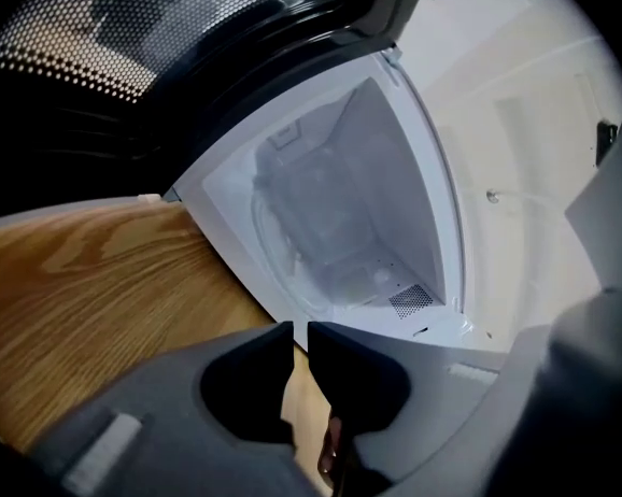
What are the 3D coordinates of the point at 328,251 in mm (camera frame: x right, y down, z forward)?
(51, 8, 464)

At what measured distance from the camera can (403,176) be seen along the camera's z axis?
173mm

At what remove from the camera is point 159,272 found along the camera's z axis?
0.104m

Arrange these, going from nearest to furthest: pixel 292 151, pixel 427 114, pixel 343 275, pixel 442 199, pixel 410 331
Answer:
pixel 427 114, pixel 442 199, pixel 410 331, pixel 292 151, pixel 343 275

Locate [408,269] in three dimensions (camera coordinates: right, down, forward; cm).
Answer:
(19.5, 4.2, 30.0)

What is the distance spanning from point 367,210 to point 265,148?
0.287m

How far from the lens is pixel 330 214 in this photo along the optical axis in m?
0.424

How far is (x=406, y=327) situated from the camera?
21.9 cm

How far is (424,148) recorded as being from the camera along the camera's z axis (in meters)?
0.124

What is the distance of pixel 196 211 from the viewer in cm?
14.0

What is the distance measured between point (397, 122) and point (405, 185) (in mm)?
83

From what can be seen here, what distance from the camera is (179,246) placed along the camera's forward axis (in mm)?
134

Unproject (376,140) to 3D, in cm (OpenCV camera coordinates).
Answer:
(8.4, -13.7, 17.7)

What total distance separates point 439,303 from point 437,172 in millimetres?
193

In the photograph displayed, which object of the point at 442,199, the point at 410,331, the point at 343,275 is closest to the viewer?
the point at 442,199

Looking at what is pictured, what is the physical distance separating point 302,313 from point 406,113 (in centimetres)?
24.7

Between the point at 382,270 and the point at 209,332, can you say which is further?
the point at 382,270

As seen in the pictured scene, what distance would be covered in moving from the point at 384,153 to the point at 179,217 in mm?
257

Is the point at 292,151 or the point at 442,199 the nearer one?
the point at 442,199

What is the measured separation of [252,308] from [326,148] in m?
0.372

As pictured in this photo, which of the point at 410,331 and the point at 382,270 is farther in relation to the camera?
the point at 382,270

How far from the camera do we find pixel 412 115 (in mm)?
111

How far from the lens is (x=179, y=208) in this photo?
15.0 centimetres
